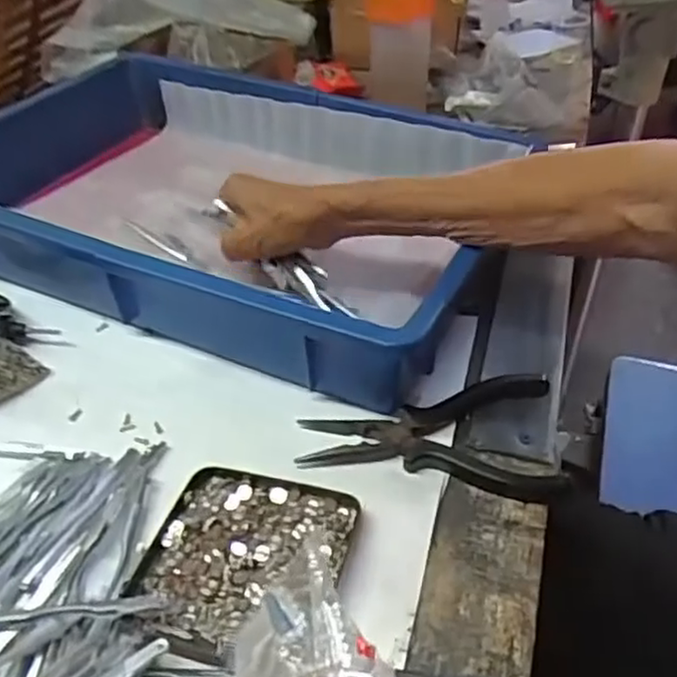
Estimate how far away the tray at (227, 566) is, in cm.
35.2
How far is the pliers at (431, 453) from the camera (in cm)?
41.2
